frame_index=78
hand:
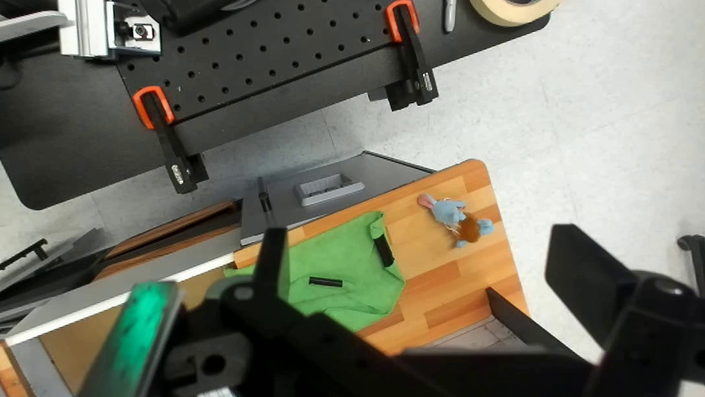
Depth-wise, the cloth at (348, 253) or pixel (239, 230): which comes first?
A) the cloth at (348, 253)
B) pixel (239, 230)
A)
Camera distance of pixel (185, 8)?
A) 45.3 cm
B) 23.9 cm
A)
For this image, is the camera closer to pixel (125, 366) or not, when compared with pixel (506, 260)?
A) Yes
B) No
A)
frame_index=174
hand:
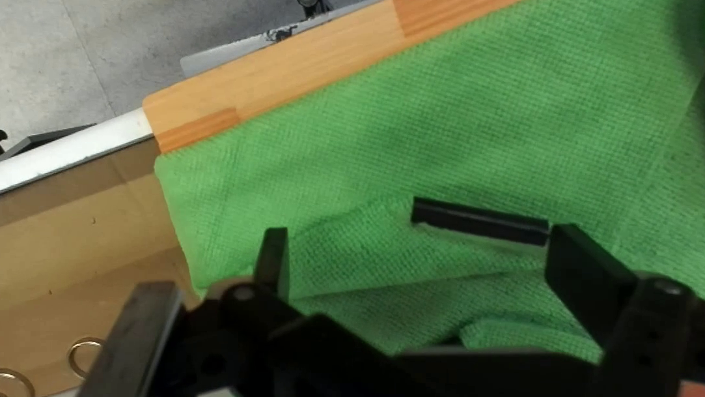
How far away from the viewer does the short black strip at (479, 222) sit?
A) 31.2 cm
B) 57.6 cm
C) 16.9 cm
C)
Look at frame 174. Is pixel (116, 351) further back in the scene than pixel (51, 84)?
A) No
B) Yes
A)
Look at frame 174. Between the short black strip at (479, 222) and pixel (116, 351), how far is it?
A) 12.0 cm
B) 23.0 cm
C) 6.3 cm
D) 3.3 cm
A)
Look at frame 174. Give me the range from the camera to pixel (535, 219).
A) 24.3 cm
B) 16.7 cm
B)
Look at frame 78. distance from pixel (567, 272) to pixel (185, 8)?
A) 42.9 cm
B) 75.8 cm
A)
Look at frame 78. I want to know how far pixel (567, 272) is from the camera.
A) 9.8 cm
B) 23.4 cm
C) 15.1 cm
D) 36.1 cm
C)
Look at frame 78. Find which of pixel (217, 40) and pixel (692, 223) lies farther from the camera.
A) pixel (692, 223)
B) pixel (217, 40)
A)
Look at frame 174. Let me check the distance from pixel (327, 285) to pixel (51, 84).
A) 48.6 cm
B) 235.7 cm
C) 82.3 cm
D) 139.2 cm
C)
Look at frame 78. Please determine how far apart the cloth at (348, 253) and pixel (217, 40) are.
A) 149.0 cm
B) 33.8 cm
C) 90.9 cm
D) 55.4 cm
B)
